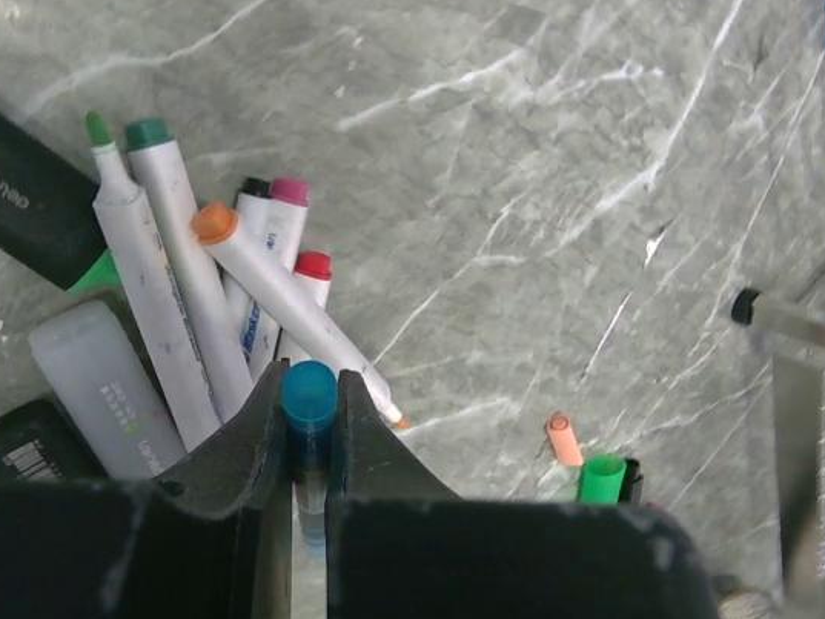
How wide is the orange cap at x=217, y=220 from the gripper's point of view (mm)? Digits only.
12
Checking: how far is the orange cap at x=217, y=220 from my camera right now (mm)? Digits only.
160
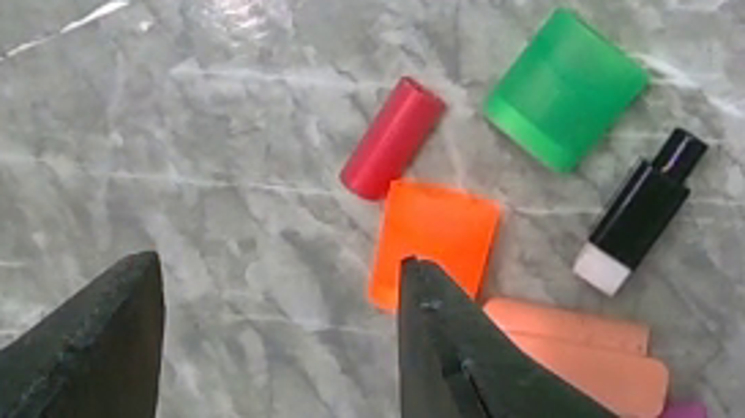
How wide is the green cap from the gripper's point of view (mm)? Digits only.
25
Checking: how far is the green cap from my camera right now (mm)? Digits only.
244
